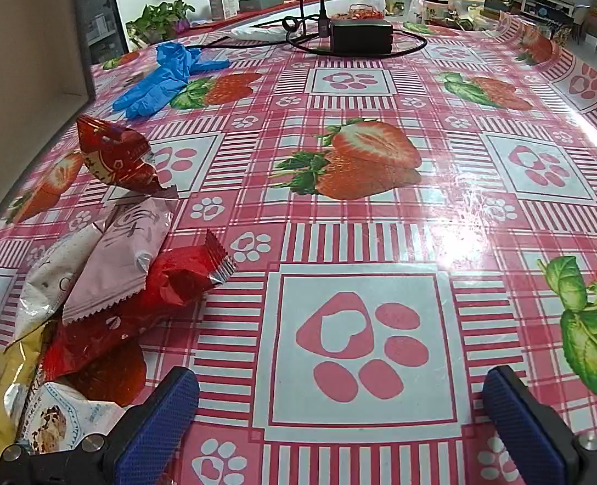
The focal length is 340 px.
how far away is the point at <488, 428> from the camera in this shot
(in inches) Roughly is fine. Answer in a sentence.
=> Measured from the camera, the point at <488, 428> is 4 in away.
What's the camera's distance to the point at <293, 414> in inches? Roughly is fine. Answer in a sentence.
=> The point at <293, 414> appears at a camera distance of 4 in.
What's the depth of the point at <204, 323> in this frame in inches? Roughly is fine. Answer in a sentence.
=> The distance from the camera to the point at <204, 323> is 5 in.
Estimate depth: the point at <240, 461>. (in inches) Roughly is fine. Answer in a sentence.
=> The range from the camera to the point at <240, 461> is 4 in.
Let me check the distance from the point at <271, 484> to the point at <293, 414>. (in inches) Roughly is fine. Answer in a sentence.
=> The straight-line distance between the point at <271, 484> and the point at <293, 414> is 1 in.
